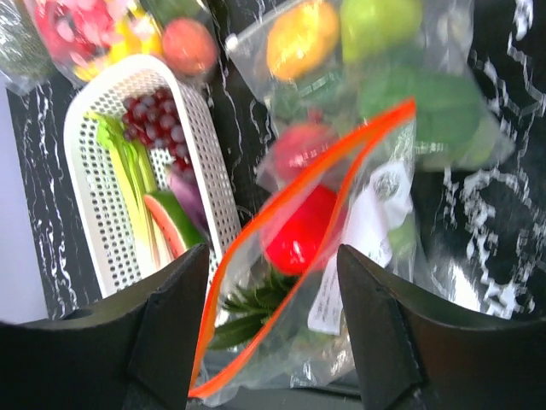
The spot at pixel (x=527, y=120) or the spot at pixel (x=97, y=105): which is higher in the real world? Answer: the spot at pixel (x=97, y=105)
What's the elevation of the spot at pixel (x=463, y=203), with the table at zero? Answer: about 0.0 cm
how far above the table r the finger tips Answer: about 25.0 cm
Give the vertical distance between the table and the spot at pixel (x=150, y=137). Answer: about 6.7 cm
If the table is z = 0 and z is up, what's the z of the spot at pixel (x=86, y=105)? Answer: about 7.8 cm
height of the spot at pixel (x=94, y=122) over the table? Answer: about 5.5 cm
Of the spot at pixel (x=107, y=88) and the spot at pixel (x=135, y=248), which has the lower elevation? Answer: the spot at pixel (x=135, y=248)
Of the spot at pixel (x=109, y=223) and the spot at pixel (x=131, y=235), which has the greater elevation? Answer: the spot at pixel (x=109, y=223)
